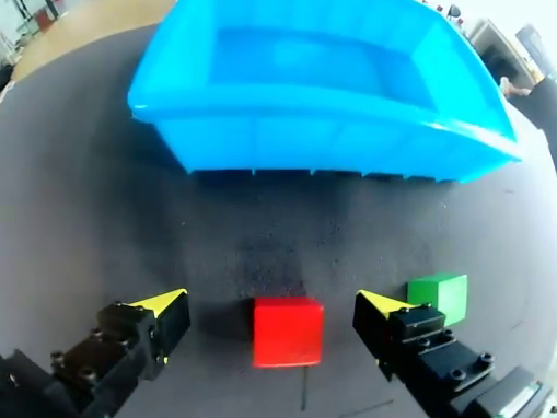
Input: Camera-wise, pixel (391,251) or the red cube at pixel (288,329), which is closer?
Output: The red cube at pixel (288,329)
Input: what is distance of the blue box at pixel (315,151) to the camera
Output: About 10.8 centimetres
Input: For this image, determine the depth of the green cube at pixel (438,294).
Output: About 9.8 centimetres
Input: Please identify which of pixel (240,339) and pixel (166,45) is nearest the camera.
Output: Pixel (166,45)
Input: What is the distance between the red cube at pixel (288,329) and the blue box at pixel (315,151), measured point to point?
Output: About 8.3 centimetres
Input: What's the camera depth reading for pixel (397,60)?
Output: About 17.5 centimetres
